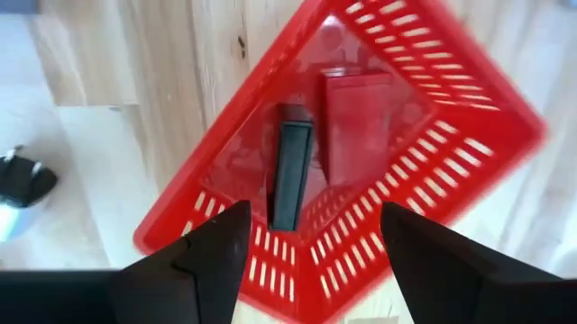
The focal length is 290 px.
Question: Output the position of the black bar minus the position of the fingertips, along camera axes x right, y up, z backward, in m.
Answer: [-0.010, 0.013, -0.033]

